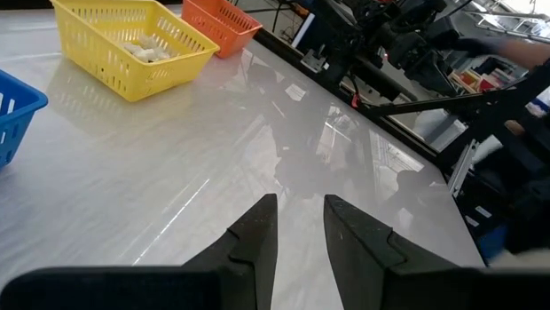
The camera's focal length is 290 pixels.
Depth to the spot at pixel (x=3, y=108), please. Around 17.9 centimetres
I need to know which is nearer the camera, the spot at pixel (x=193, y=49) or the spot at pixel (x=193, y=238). The spot at pixel (x=193, y=238)
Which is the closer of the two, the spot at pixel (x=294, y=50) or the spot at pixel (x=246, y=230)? The spot at pixel (x=246, y=230)
